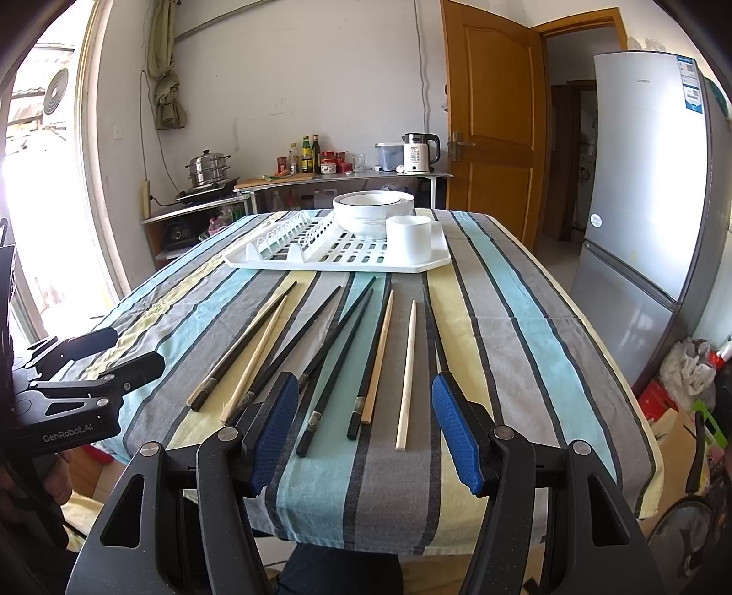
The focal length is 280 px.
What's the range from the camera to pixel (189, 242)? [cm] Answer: It's about 149.3 centimetres away.
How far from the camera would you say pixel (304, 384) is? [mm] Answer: 230 millimetres.
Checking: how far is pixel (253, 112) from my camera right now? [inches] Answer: The camera is 57.4 inches from pixel (253, 112).
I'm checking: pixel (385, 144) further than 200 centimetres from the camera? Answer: no
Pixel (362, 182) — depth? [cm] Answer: Its depth is about 177.8 centimetres.
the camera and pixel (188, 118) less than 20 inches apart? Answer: no
